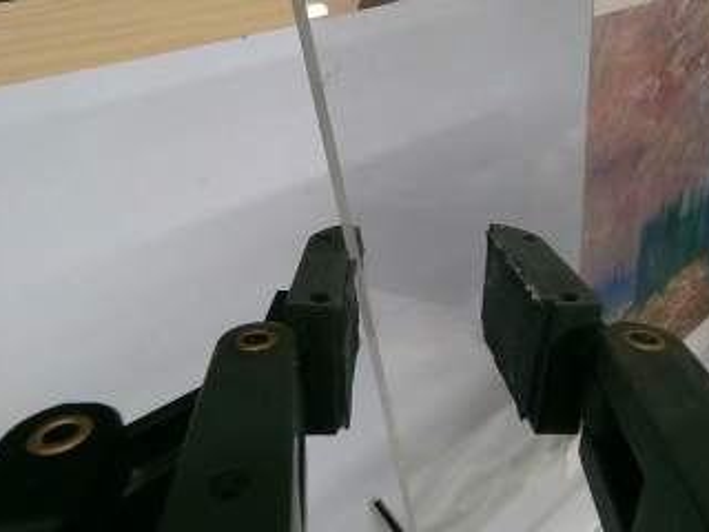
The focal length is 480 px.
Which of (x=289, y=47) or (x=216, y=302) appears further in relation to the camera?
(x=289, y=47)

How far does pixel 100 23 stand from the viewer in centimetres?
34.3

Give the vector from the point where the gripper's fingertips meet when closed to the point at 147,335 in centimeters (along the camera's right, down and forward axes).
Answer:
(-12.2, 2.8, 13.8)

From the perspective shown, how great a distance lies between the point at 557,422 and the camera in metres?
0.084

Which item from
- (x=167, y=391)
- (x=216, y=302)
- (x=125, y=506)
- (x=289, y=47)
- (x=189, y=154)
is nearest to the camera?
(x=125, y=506)

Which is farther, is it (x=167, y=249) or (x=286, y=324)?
(x=167, y=249)

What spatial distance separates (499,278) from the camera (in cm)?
9.9

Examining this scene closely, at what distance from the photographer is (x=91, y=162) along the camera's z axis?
0.290 metres

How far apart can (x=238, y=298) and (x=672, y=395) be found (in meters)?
0.234

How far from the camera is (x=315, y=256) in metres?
0.099

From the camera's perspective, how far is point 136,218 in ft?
0.916

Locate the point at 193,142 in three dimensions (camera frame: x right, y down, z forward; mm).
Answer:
(-101, -78, 311)

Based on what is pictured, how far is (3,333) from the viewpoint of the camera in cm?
23.9

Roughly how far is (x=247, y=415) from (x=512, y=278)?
0.183ft

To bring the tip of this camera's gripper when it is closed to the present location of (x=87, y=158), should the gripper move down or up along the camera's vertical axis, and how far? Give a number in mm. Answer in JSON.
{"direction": "up", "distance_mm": 70}

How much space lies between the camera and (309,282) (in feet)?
0.289

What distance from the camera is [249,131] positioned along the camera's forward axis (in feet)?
1.064

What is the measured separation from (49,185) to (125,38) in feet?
0.420

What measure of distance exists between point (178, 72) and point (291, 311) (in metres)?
0.311

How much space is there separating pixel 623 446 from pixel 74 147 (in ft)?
1.042

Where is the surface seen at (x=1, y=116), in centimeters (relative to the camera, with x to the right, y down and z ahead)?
(-20.4, -8.7, 29.4)

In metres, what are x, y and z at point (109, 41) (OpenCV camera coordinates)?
(-0.165, -0.152, 0.337)

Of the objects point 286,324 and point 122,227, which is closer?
point 286,324

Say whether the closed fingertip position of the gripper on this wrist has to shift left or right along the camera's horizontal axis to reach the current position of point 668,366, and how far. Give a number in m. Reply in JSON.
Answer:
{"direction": "right", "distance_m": 0.027}

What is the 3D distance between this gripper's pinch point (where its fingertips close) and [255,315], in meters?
0.170

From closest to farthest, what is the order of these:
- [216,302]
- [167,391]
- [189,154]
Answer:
[167,391] → [216,302] → [189,154]

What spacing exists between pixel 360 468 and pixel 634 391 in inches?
7.82
